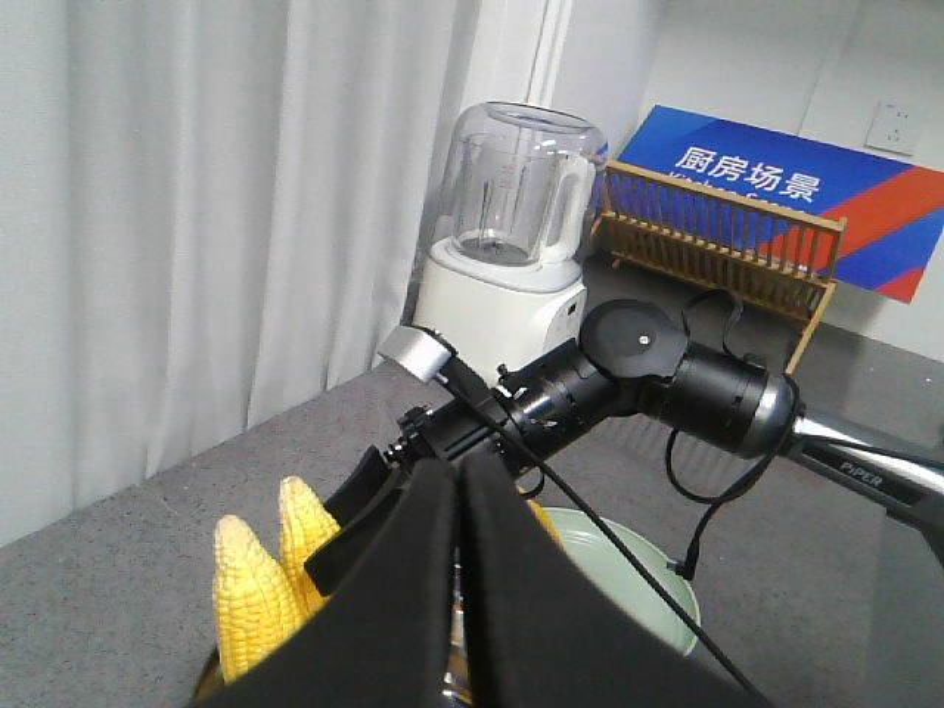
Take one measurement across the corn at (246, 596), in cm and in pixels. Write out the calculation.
True span ≈ 3.7 cm
Edge pixels: (215, 600), (291, 591)
Span in pixels = sqrt((291 - 215)^2 + (600 - 591)^2) = 77 px
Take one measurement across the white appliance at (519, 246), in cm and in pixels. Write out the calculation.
True span ≈ 19.4 cm
Edge pixels: (435, 229), (572, 258)
Span in pixels = sqrt((572 - 435)^2 + (258 - 229)^2) = 140 px
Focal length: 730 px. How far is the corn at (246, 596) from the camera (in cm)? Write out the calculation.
Distance from the camera = focal length * true span / span in pixels = 730 * 3.7 / 77 = 35.1 cm
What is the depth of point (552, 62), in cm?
108.9
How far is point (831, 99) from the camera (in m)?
1.39
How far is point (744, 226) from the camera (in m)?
1.27
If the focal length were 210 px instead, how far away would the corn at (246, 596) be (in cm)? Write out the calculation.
Distance from the camera = focal length * true span / span in pixels = 210 * 3.7 / 77 = 10.1 cm
